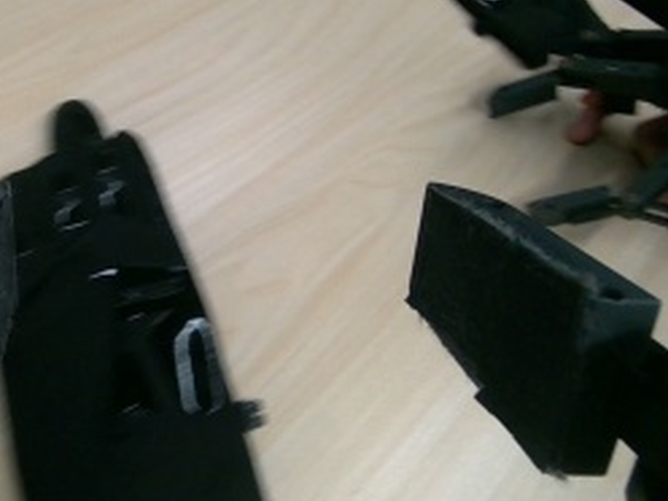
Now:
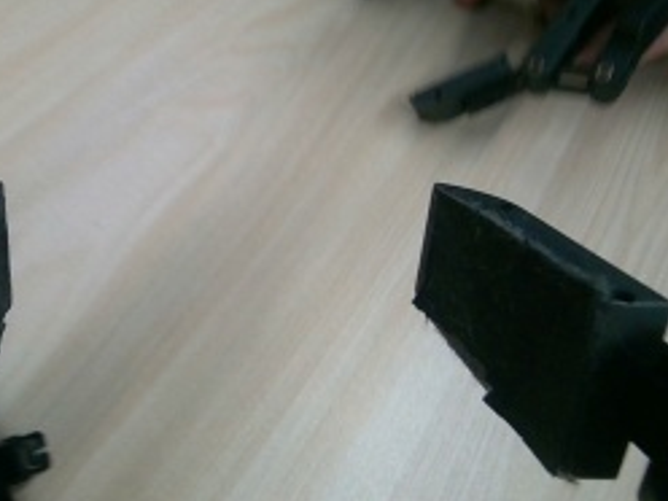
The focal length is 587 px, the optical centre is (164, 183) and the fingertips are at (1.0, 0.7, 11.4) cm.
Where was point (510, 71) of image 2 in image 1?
[608, 199]
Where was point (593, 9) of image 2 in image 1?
out of view
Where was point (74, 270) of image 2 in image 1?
[279, 294]
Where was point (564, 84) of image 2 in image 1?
[649, 214]
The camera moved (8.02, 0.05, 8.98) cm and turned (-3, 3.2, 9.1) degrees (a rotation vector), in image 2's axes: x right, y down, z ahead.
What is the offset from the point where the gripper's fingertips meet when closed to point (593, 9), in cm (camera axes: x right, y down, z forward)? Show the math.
Same point in image 1: out of view, so can't triangulate
Estimated depth ≈ 22.1 cm
Right of the camera ≈ 16.4 cm
Down from the camera ≈ -6.6 cm
Offset = (right, down, depth) - fingertips = (16.4, -6.6, 22.1) - (1.0, 0.7, 11.4) = (15.4, -7.3, 10.7) cm
Between the fingers? no
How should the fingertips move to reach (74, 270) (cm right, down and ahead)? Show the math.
Same point in image 1: (279, 294)
Lens distortion: small
Without the rotation = (279, 294) rotated by (3, -3.2, -9.1) degrees = (258, 245)
Disparity in x = 258 - 74 = 184 px
Pixels from centre = 258 - 164 = 94 px
Depth = (focal length * move right - pixels from centre * move ahead) / disparity = (587 * 8.02 - 94 * 8.98) / 184 = (4707.74 - 844.12) / 184 = 3863.62 / 184 = 21.0 cm
Right of the camera = (x - centre x) * depth / focal length = (74 - 164) * 21.0 / 587 = -3.2 cm
Down from the camera = (y - centre y) * depth / focal length = (270 - 183) * 21.0 / 587 = 3.1 cm
Offset = (right, down, depth) - fingertips = (-3.2, 3.1, 21.0) - (1.0, 0.7, 11.4) = (-4.2, 2.4, 9.6) cm
Between the fingers? no
